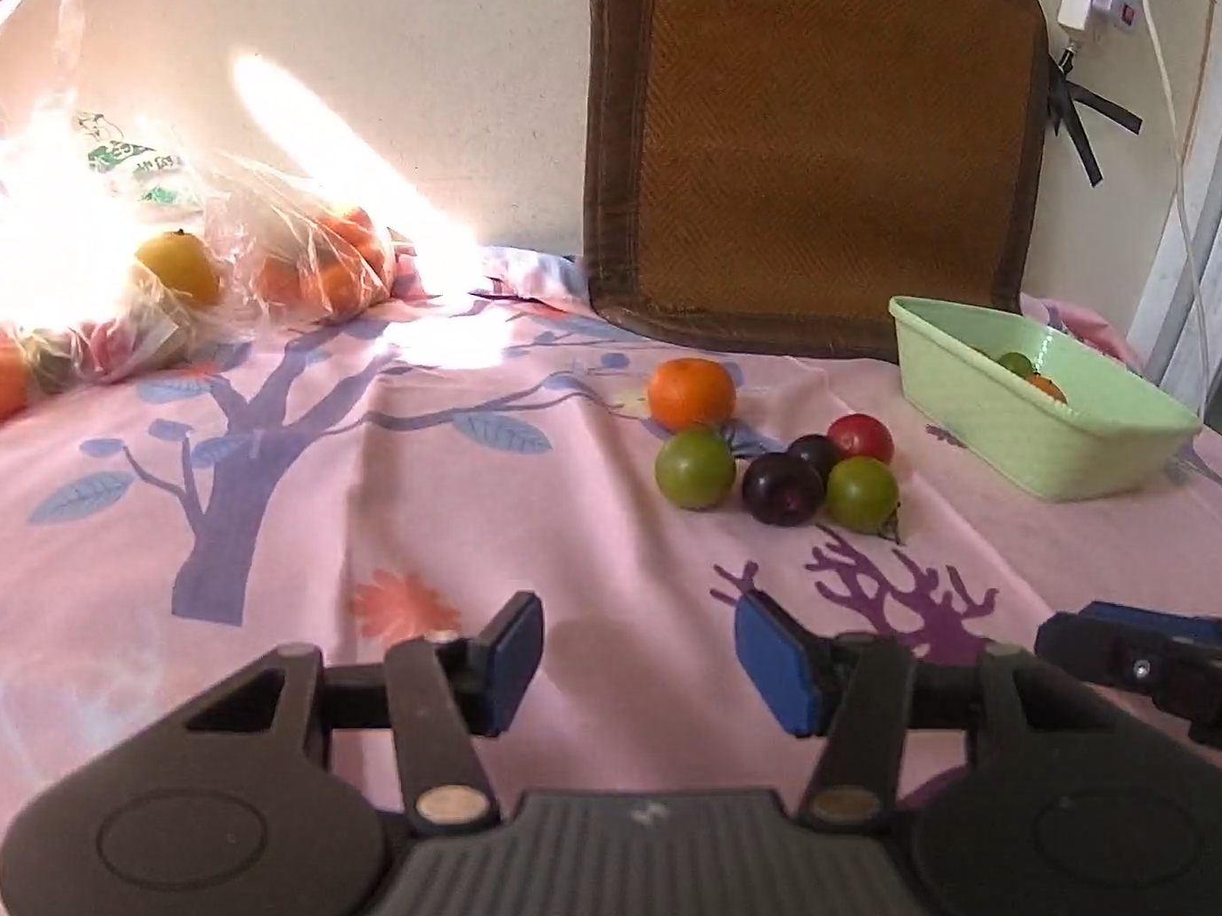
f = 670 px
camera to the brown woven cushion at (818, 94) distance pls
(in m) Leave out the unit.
0.406

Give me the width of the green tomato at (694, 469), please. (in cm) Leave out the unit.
2.9

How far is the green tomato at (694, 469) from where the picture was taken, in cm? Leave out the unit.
22.8

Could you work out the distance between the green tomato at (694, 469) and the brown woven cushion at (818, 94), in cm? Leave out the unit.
32.8

